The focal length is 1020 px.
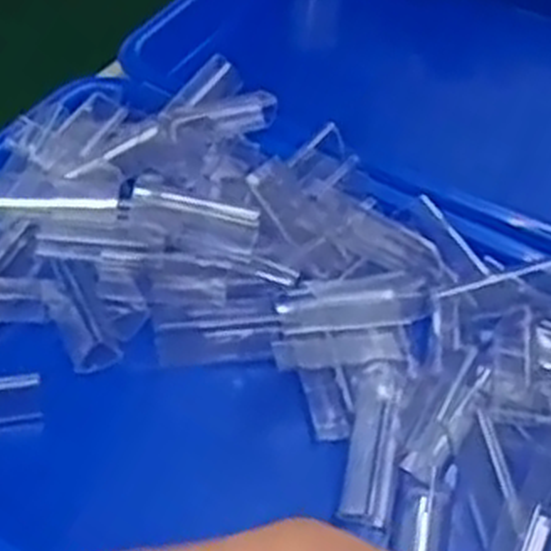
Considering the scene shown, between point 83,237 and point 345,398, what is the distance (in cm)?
12.7

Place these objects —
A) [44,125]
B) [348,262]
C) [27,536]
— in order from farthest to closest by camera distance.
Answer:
[44,125]
[348,262]
[27,536]

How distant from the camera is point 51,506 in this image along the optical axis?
388mm

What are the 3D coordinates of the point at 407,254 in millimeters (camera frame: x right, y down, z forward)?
(56, -9, 432)

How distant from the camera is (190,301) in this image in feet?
1.394

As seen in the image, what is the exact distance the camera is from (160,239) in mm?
427

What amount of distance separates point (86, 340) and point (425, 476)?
0.144 m

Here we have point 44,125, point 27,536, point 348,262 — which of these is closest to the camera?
point 27,536

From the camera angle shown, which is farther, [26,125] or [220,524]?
[26,125]

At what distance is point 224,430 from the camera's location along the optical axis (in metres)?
0.408

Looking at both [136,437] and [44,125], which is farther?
[44,125]

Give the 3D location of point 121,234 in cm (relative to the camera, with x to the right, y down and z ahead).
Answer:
(-6.5, -1.7, 42.5)

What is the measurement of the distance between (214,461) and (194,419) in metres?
0.019

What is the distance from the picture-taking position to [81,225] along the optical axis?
0.424 m

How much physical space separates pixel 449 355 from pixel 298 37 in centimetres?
32.0

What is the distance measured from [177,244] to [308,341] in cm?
6.9

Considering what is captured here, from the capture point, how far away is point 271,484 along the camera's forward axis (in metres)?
0.398

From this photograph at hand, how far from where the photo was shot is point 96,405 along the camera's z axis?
406mm

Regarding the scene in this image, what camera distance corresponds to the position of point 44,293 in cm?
42.7

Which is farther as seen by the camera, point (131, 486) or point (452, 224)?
point (452, 224)

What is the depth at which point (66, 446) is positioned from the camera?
0.398m

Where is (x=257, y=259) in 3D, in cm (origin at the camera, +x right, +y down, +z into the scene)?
(-0.8, -0.7, 42.9)

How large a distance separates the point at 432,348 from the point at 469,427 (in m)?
0.047
